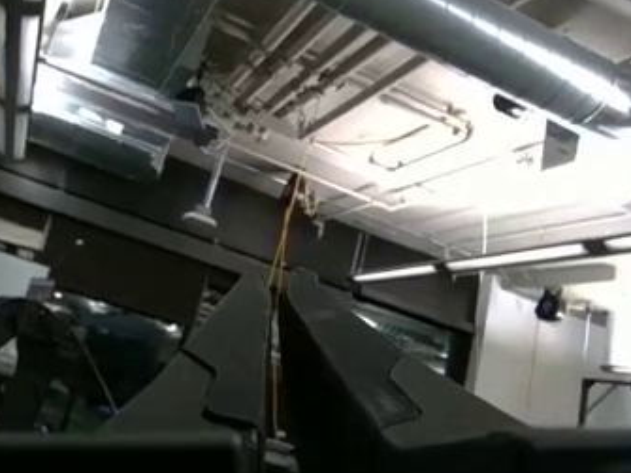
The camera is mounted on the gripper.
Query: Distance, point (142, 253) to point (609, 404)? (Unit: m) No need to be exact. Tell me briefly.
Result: The direct distance between point (142, 253) and point (609, 404) works out to 3.5 meters.
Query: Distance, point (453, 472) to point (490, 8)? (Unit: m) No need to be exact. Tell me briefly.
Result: The direct distance between point (453, 472) and point (490, 8) works out to 2.3 meters.
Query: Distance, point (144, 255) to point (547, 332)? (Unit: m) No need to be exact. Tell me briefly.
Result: The direct distance between point (144, 255) and point (547, 332) works out to 3.0 meters.
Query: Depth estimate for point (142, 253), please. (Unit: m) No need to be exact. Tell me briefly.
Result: Seen from the camera, point (142, 253) lies at a depth of 4.4 meters.
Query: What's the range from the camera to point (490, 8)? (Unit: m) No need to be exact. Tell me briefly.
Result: Along the camera's viewing axis, point (490, 8) is 2.1 meters out.
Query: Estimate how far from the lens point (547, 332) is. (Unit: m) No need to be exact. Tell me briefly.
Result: The range from the camera to point (547, 332) is 4.8 meters.
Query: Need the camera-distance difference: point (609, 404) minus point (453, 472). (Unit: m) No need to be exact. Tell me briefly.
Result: The front-to-back separation from point (453, 472) back to point (609, 404) is 4.6 meters.
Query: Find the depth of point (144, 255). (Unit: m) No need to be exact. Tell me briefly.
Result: The z-distance from the camera to point (144, 255) is 4.4 meters.
